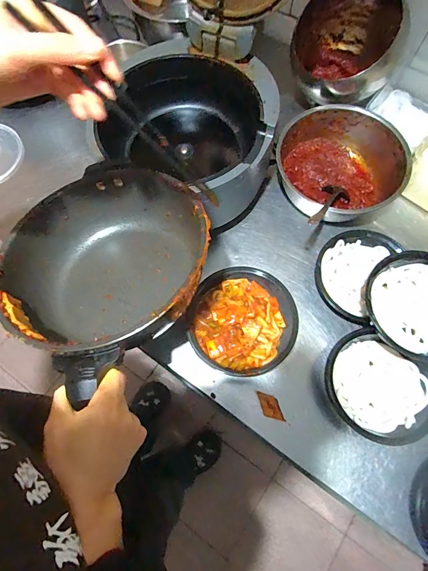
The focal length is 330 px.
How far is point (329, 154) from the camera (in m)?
0.602
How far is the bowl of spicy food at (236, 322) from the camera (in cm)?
54.5
